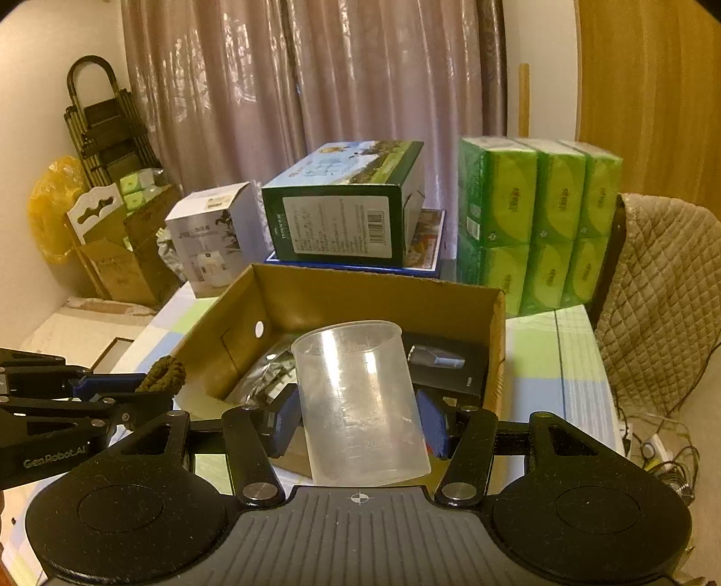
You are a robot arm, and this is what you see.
Would you say the translucent plastic measuring cup seen at (355, 401) lies more than 200 mm from where the camera is? (Y/N)
N.
How much is the distance from the translucent plastic measuring cup seen at (355, 401) to the green tissue packs seen at (536, 224), in millimeters? A rough figure will do. Leave out the unit.
405
the depth at the checked tablecloth seen at (555, 361), in millimeters? A rough figure will do. Leave out the unit.
425
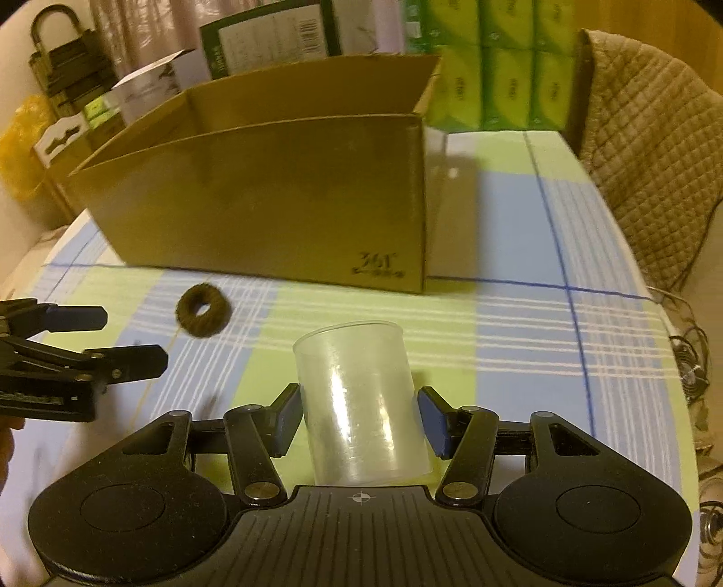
Would you say the cardboard box seen at (270, 203) lies more than 300 mm from where the camera is? (Y/N)
N.
How much is the distance from pixel (245, 68) to the cardboard box seen at (270, 203), in millimeters? A rough figure will do. Leave out the unit.
337
the depth at pixel (245, 68), in millimeters? A rough figure will do. Leave out the unit.
366
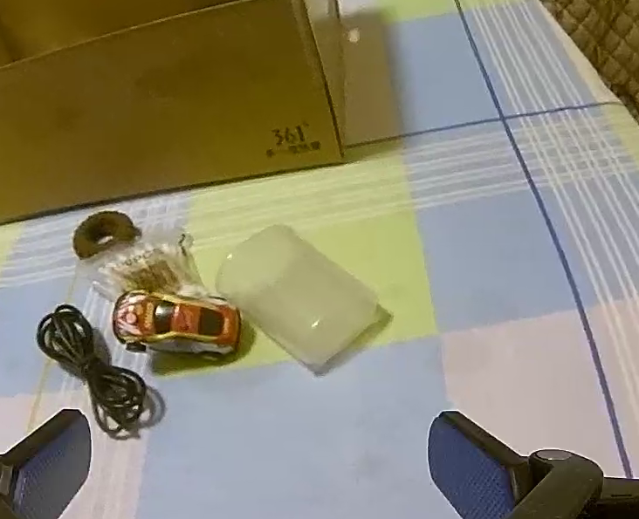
Would you say pixel (588, 139) lies more than 200 mm from where the camera is? (Y/N)
Y.
How much is the distance from pixel (414, 338) to pixel (419, 467), in millimeters? A rough figure will do. Leave out the unit.
72
the depth at pixel (414, 338), in millimeters? A rough figure will do. Leave out the unit.
327
